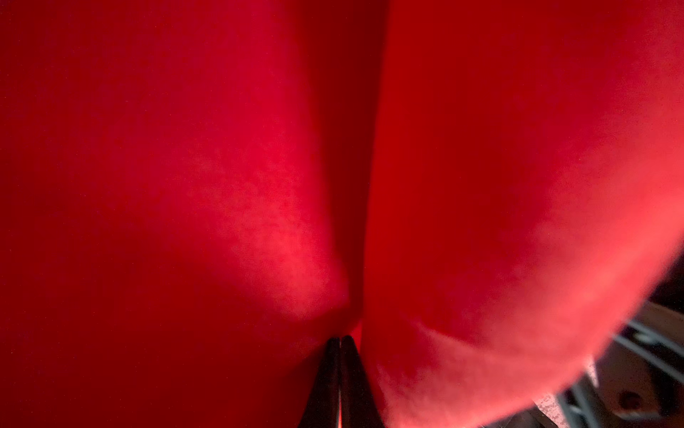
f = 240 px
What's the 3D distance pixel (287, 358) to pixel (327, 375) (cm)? about 2.0 centimeters
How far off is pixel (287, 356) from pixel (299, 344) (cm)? about 0.5 centimeters
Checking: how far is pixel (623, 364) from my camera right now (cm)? about 10.5 centimeters
